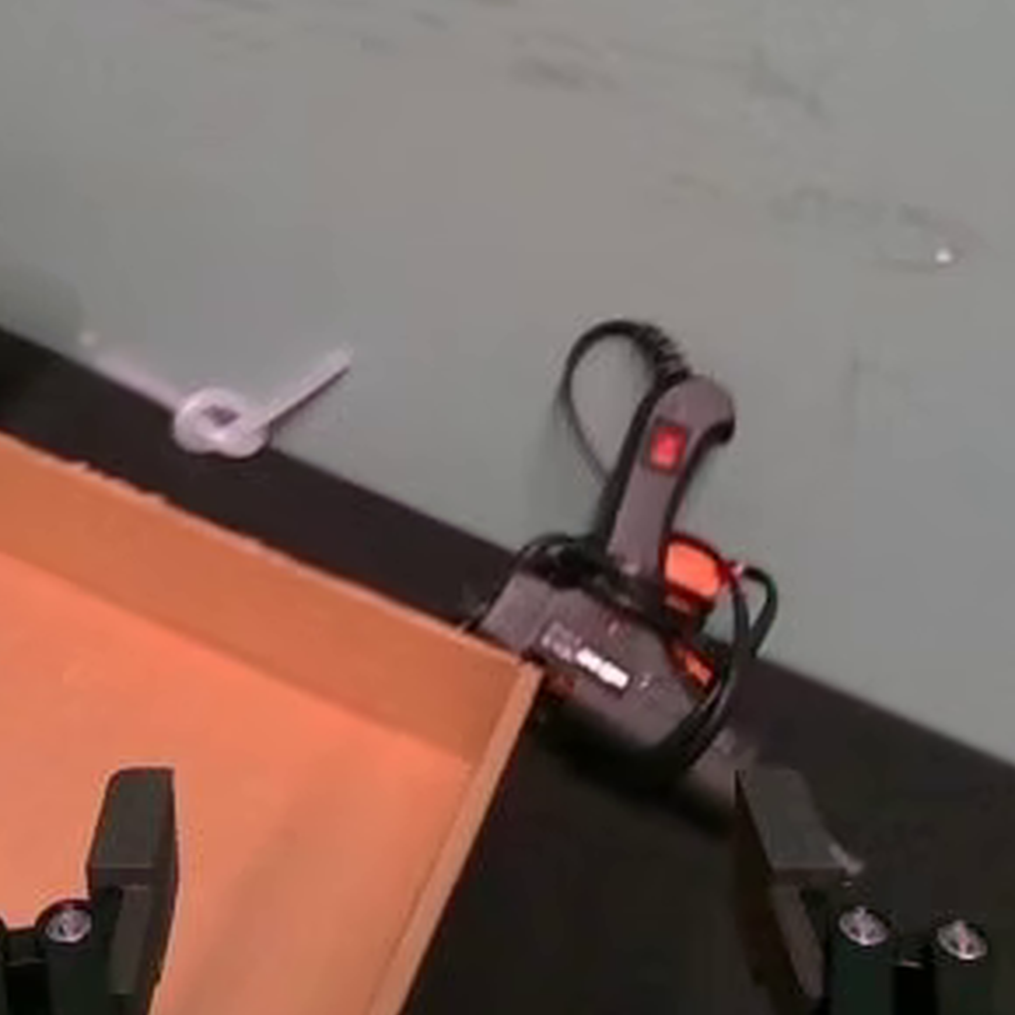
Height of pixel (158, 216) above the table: 7 centimeters
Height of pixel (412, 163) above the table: 12 centimeters
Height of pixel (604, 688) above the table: 3 centimeters
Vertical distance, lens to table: 28 centimeters
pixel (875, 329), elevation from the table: 12 centimeters
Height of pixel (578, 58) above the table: 17 centimeters
